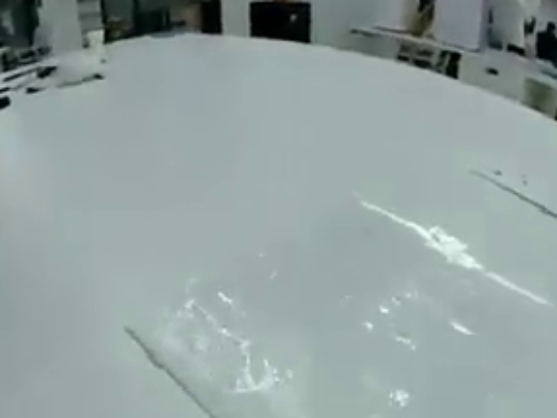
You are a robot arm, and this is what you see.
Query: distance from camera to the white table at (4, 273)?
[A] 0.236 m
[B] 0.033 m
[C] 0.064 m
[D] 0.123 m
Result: A
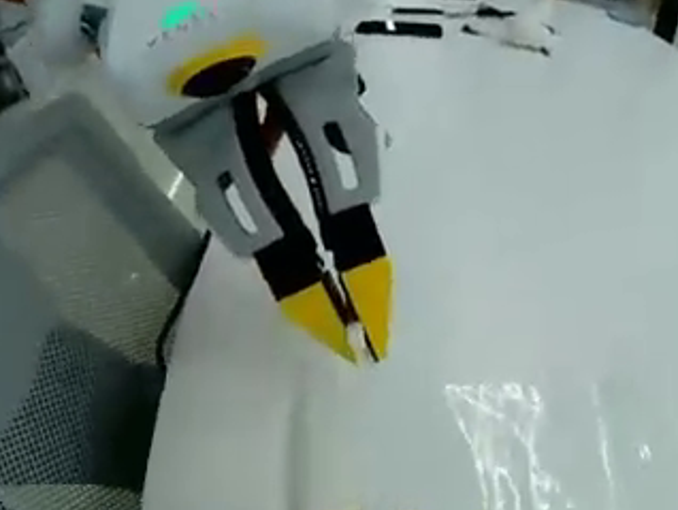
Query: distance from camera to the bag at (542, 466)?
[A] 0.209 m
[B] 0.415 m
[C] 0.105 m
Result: A
